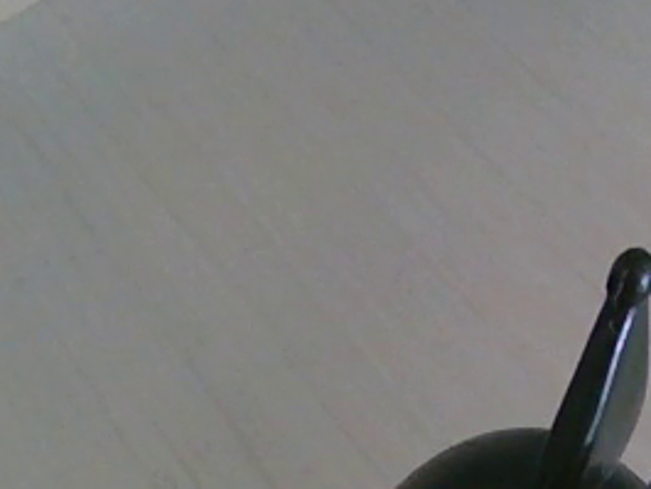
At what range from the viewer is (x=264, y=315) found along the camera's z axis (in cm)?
18.3

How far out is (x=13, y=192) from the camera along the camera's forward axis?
0.211m

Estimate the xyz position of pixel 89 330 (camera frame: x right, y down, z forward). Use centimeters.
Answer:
(-4.3, 1.6, 18.8)

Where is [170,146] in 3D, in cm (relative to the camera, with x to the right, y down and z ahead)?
(-3.1, -2.0, 21.0)

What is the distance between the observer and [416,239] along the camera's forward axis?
0.186m

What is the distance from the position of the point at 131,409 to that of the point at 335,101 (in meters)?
0.076

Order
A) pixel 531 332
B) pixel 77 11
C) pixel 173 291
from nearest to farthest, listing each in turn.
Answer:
pixel 531 332
pixel 173 291
pixel 77 11

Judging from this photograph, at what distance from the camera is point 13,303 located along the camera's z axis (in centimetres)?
19.5

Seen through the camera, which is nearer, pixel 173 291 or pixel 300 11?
pixel 173 291

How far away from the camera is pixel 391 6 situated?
221mm

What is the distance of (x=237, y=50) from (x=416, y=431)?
0.100 m

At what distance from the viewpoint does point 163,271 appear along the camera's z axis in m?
0.193

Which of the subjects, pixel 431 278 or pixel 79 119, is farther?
pixel 79 119

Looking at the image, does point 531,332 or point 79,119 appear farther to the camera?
point 79,119

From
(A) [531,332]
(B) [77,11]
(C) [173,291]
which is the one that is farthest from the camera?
(B) [77,11]

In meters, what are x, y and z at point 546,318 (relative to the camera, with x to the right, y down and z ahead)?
(0.040, 0.013, 0.170)

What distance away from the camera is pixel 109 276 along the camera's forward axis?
0.637 ft

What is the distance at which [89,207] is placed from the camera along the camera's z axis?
205 millimetres

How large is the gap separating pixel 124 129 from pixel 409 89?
6.0 centimetres

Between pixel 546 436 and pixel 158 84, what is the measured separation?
151 mm

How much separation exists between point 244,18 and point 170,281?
6.8 centimetres

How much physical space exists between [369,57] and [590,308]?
7.7cm

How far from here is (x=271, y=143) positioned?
0.206 m
